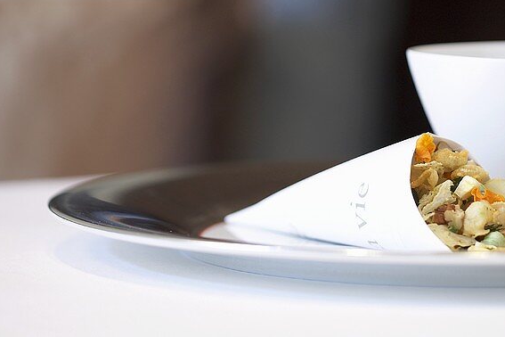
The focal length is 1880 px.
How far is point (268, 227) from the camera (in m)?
0.755
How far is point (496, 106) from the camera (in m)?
0.740
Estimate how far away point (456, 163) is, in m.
0.699
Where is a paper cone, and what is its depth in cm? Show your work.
Position in the image: (352, 203)
Edges: (224, 219), (460, 149)
Apparent size = √((460 - 224)² + (219 - 149)²) = 246 px
Real size ≈ 9.2 cm
Distance from the camera = focal length × real size / apparent size = 1880 × 9.2 / 246 = 70.3 cm
